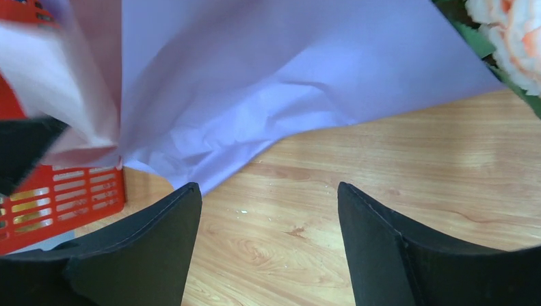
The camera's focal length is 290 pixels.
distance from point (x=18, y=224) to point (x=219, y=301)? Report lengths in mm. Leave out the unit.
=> 282
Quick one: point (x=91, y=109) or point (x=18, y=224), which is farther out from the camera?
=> point (x=18, y=224)
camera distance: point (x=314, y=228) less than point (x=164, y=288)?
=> No.
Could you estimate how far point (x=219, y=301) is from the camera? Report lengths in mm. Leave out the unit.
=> 394
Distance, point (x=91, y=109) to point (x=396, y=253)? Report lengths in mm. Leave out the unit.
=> 274
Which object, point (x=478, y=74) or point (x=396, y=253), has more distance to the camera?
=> point (x=478, y=74)
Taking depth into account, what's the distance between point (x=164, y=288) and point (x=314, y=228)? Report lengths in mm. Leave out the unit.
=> 217
